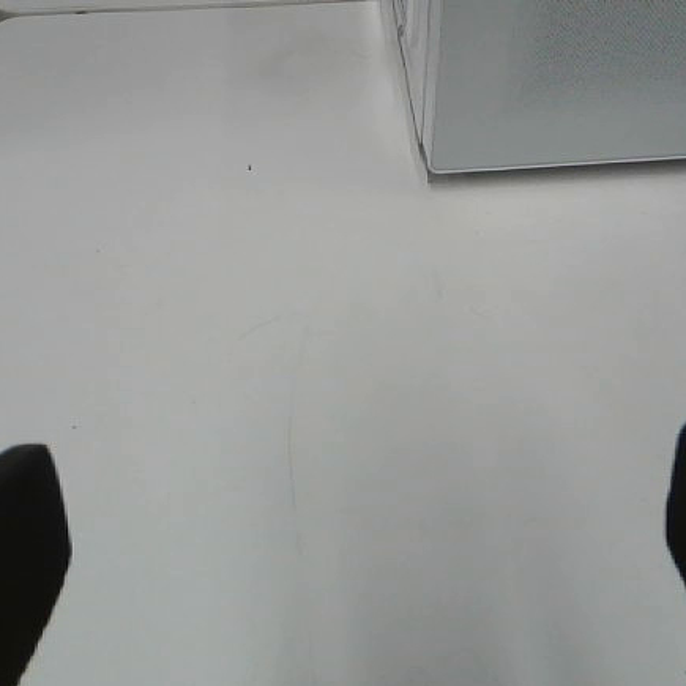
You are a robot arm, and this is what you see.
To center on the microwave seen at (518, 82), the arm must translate right.
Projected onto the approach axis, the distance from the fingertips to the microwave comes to sixteen inches.
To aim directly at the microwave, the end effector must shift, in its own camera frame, up.
